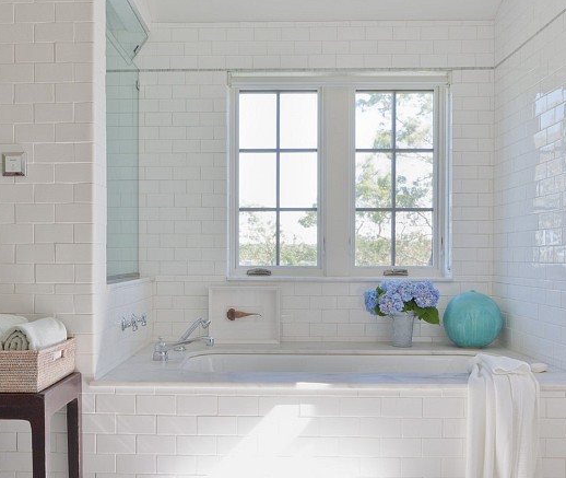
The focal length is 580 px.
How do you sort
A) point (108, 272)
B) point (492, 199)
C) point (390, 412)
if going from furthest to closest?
1. point (492, 199)
2. point (108, 272)
3. point (390, 412)

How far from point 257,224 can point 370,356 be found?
1.13 m

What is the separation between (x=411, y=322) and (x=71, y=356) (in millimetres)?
1924

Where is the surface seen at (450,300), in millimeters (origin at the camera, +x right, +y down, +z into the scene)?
(1046, 381, 3591)

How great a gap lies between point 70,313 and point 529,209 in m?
2.39

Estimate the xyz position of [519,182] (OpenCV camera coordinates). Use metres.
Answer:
(1.34, -0.32, 3.25)

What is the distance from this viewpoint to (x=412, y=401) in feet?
8.21

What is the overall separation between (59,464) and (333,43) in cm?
278

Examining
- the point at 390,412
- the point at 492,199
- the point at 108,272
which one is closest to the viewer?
the point at 390,412

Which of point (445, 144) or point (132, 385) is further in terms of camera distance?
point (445, 144)

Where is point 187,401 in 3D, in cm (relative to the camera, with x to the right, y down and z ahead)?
(-42, 71, 256)

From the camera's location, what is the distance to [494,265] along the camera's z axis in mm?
3625

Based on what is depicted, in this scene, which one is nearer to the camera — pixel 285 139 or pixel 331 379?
pixel 331 379

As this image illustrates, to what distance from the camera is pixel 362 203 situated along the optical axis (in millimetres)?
3776

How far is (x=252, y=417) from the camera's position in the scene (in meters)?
2.54

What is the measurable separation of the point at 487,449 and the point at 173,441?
4.42 feet

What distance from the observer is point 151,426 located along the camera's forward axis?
2.57 m

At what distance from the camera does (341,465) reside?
2515 millimetres

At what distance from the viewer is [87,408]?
8.50ft

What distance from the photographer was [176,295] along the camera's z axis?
3.73 m

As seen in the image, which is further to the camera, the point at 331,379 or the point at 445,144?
the point at 445,144

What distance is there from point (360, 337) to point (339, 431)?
1197 mm

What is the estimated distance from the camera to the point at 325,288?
368 centimetres
